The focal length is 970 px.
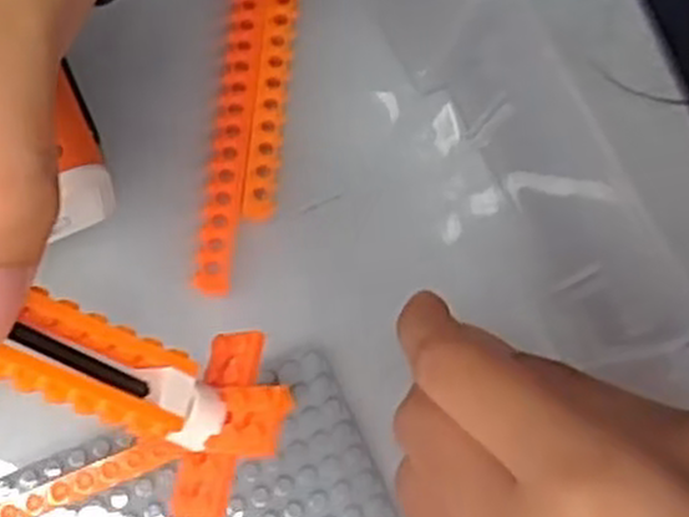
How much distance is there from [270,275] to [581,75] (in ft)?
0.402

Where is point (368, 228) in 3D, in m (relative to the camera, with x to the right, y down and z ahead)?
(0.007, -0.010, 0.329)

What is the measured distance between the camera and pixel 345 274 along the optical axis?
0.326 metres

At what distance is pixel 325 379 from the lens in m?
0.315

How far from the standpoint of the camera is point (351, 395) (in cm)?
31.7

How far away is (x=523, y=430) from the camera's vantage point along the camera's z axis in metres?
0.214

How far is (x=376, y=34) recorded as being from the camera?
350mm

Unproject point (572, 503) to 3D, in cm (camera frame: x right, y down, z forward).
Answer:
(4.4, 4.8, 20.4)

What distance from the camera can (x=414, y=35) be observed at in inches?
13.15

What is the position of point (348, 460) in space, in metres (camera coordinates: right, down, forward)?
(0.000, 0.062, 0.310)

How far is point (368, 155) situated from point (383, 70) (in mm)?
33

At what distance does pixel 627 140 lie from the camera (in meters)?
0.336

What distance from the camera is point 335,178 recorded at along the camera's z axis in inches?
13.02

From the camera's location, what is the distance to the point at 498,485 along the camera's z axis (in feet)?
0.705
